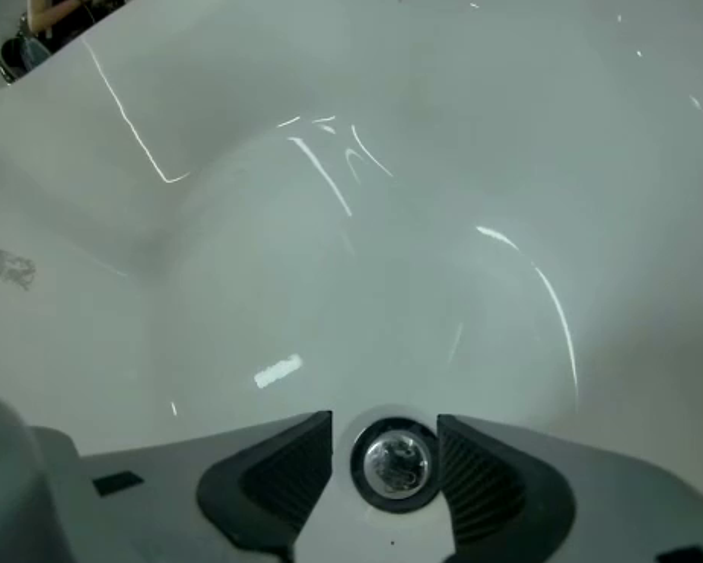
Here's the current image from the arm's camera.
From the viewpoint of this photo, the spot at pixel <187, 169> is 44.5 cm away.
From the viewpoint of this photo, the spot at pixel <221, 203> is 37.3 cm away.
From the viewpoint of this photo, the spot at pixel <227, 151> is 46.4 cm away.
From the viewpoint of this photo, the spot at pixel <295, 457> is 6.6 cm away.
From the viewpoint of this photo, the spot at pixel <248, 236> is 31.8 cm away.
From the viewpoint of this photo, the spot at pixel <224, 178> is 41.3 cm away.
